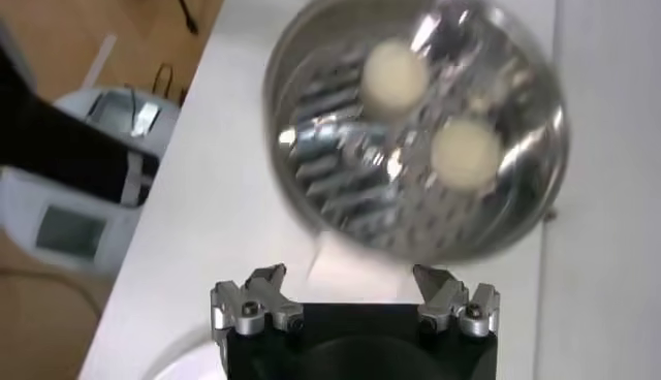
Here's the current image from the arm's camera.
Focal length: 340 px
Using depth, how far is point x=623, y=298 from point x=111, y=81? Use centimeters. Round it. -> 165 cm.
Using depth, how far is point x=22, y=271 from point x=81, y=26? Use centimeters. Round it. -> 98 cm.
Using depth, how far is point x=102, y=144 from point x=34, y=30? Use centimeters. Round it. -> 94 cm.
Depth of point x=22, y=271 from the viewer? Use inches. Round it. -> 45 in.
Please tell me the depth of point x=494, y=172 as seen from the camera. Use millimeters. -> 358 mm.
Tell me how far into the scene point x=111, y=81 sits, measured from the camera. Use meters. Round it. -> 1.35 m.
